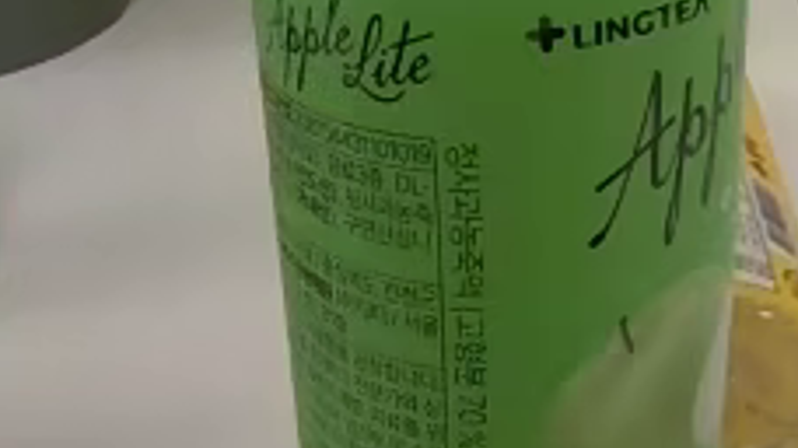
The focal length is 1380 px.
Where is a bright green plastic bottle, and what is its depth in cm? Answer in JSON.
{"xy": [498, 5], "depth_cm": 14.9}
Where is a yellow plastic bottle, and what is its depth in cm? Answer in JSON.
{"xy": [785, 407], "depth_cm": 27.1}
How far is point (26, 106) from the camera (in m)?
0.50
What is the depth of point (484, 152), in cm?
15.6
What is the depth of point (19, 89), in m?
0.52
